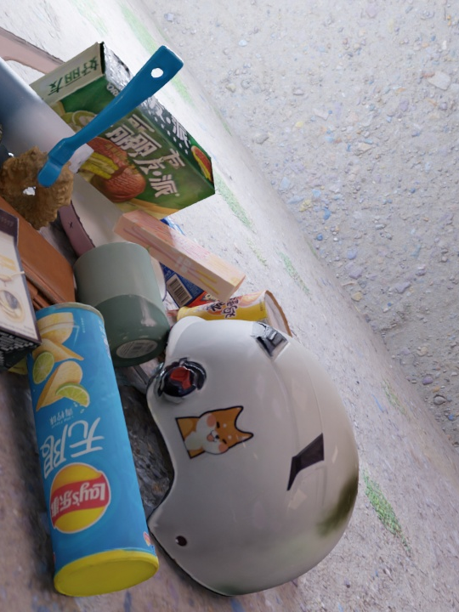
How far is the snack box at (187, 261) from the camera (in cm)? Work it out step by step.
Opposite edges: (122, 214), (237, 290)
Physical size parallel to the image plane ≈ 16.3 cm
Size in the image = √((237 − 122)² + (290 − 214)²) = 138 px
Focal length ≈ 780 px
Depth = focal length × physical size ÷ size in the image = 780 × 16.3 ÷ 138 = 92.1 cm
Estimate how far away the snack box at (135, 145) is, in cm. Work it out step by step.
Opposite edges: (54, 69), (186, 207)
Physical size parallel to the image plane ≈ 22.4 cm
Size in the image = √((186 − 54)² + (207 − 69)²) = 191 px
Depth = focal length × physical size ÷ size in the image = 780 × 22.4 ÷ 191 = 91.5 cm
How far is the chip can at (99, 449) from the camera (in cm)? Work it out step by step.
Opposite edges: (46, 308), (111, 592)
Physical size parallel to the image plane ≈ 21.7 cm
Size in the image = √((111 − 46)² + (592 − 308)²) = 291 px
Depth = focal length × physical size ÷ size in the image = 780 × 21.7 ÷ 291 = 58.2 cm
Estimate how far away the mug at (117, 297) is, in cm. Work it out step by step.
Opposite edges: (95, 246), (158, 355)
Physical size parallel to the image plane ≈ 12.9 cm
Size in the image = √((158 − 95)² + (355 − 246)²) = 126 px
Depth = focal length × physical size ÷ size in the image = 780 × 12.9 ÷ 126 = 79.9 cm
